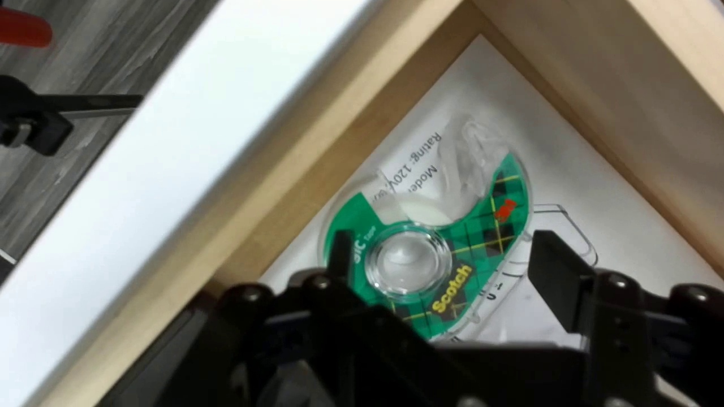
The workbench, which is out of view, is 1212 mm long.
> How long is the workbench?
1212 mm
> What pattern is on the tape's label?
It has a green plaid pattern with dark and yellow lines.
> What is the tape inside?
A wooden drawer
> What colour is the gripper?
Black
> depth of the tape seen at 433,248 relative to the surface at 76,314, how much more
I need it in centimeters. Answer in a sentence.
The gap is 9.5 cm.
